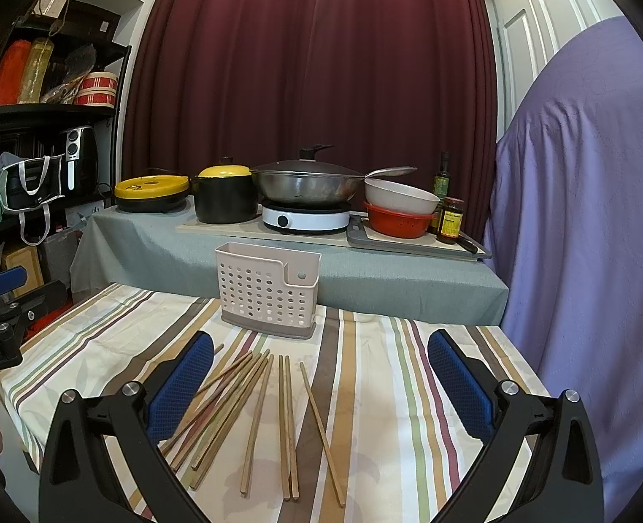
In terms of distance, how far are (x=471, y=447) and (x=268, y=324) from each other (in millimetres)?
391

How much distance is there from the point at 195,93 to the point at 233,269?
102.1 centimetres

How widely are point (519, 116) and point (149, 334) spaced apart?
122.4 centimetres

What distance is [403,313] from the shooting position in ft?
1.951

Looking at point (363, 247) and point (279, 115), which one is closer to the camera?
point (363, 247)

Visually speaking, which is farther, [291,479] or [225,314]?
[225,314]

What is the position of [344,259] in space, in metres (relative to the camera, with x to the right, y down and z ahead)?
(0.055, -0.005, 0.612)

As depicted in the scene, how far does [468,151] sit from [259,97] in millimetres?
877

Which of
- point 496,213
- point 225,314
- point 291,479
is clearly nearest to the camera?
point 291,479

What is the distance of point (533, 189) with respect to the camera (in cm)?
54.7

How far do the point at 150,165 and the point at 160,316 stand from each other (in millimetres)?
1003

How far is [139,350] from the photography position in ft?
1.157

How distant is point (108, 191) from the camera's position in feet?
2.873

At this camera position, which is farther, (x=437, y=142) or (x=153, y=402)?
(x=437, y=142)

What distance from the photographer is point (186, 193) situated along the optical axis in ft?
2.735

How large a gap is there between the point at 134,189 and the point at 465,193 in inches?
45.45

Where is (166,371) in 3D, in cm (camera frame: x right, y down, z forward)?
(-5.7, 4.1, 7.7)

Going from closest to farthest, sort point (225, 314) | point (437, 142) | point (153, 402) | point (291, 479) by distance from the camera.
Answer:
point (153, 402), point (291, 479), point (225, 314), point (437, 142)

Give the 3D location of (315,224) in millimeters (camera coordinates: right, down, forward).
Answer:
(-14, -93, 648)

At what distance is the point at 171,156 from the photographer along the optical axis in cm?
105.5

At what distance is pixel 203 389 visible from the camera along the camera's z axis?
308 mm

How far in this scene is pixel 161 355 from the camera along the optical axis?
1.160 feet

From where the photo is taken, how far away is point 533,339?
0.487 metres
